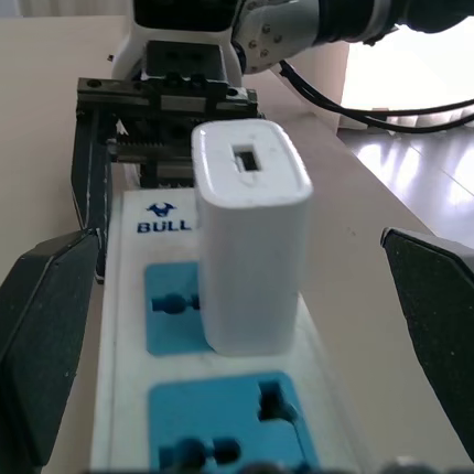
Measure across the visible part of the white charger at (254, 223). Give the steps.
Physical span ≈ 5.9 cm
Edge pixels: (250, 119), (261, 354)
Span in the image = √((261 - 250)² + (354 - 119)²) = 235 px
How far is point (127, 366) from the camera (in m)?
0.10
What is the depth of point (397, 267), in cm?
10.0
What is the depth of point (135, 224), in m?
0.14
